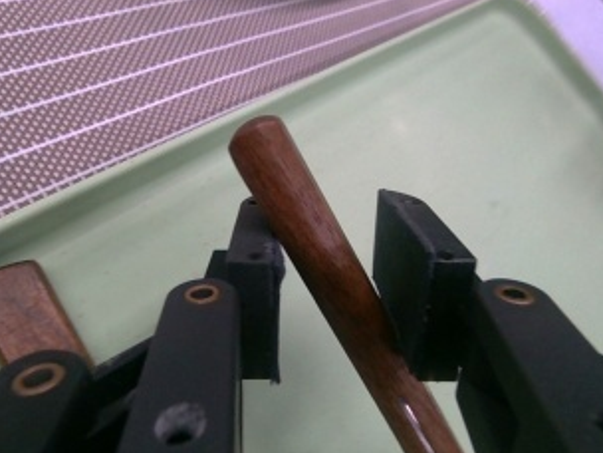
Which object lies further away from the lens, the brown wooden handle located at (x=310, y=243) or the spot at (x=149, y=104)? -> spot at (x=149, y=104)
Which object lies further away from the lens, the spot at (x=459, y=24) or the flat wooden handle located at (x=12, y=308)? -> spot at (x=459, y=24)
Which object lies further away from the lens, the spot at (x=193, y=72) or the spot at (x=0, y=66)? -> spot at (x=193, y=72)
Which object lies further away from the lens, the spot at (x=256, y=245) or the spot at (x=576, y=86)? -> spot at (x=576, y=86)
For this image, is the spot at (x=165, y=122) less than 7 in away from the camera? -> Yes
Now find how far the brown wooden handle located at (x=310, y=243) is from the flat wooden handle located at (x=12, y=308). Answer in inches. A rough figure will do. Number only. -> 3
